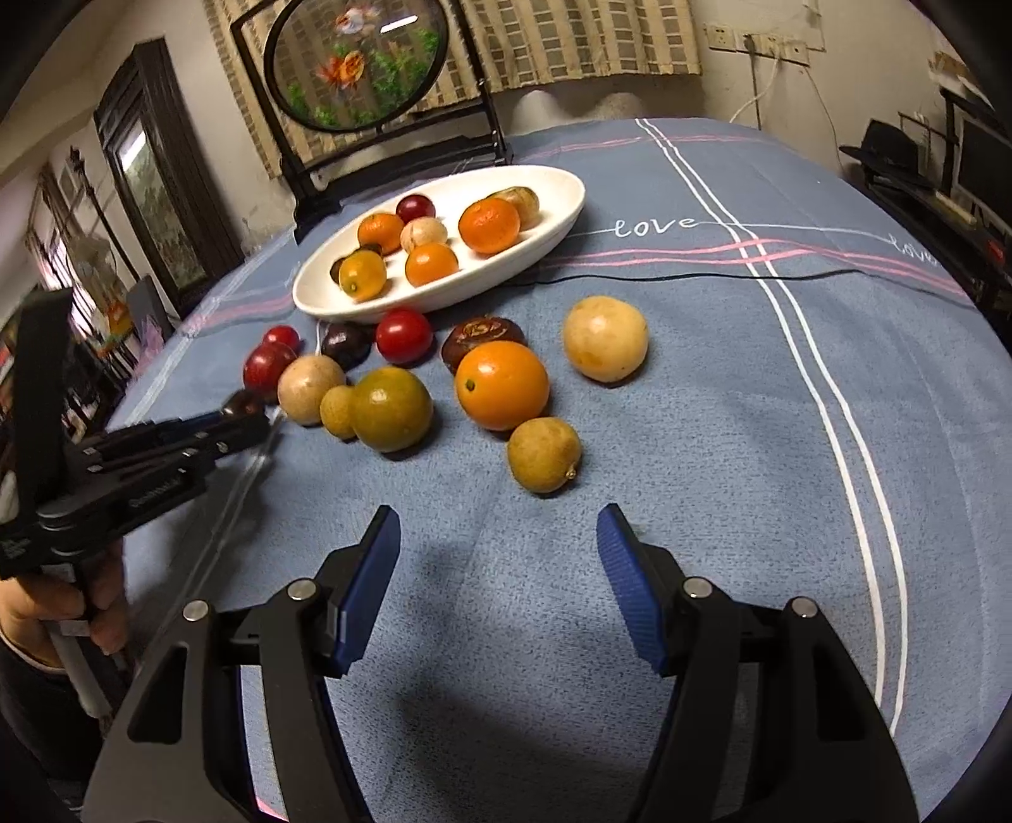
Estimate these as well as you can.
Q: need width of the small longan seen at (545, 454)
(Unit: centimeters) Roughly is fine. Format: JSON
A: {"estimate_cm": 3}
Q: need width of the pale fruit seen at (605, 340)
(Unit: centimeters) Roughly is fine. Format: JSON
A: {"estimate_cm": 4}
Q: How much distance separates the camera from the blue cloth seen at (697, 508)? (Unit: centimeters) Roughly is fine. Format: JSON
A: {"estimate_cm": 12}
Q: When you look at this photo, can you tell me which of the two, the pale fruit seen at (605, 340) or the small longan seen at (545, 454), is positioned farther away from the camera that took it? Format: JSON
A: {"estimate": "pale fruit"}
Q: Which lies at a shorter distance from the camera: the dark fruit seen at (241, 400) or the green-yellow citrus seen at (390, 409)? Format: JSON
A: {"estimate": "green-yellow citrus"}
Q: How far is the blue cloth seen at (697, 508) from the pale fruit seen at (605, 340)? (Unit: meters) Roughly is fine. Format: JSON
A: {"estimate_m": 0.08}
